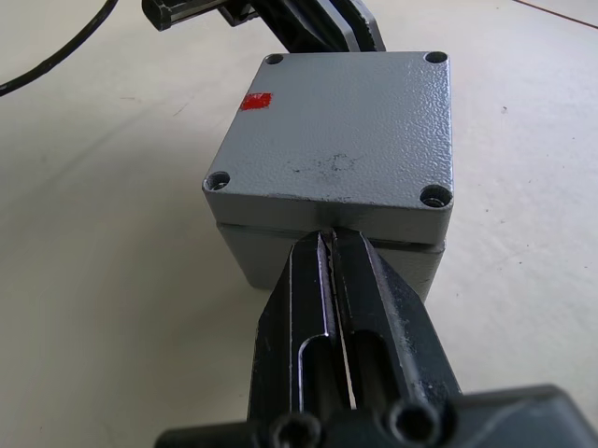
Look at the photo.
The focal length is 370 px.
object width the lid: 0.067 m
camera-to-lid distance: 0.111 m
